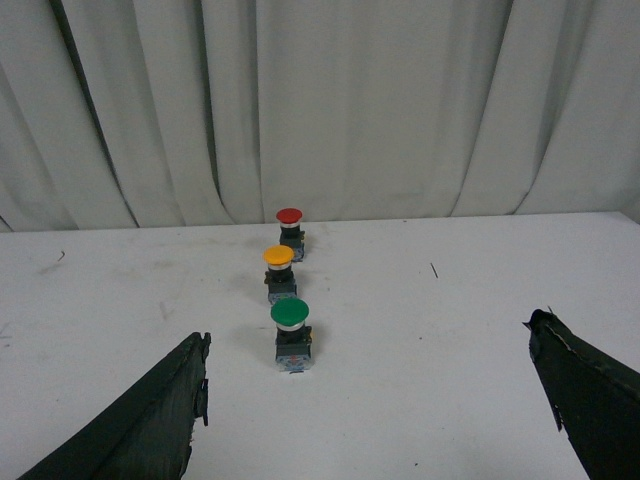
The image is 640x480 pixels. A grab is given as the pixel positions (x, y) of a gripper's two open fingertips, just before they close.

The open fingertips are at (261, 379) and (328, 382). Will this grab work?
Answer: No

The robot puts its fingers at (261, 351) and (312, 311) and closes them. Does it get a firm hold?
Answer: Yes

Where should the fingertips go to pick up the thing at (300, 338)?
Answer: [[263, 329], [320, 333]]

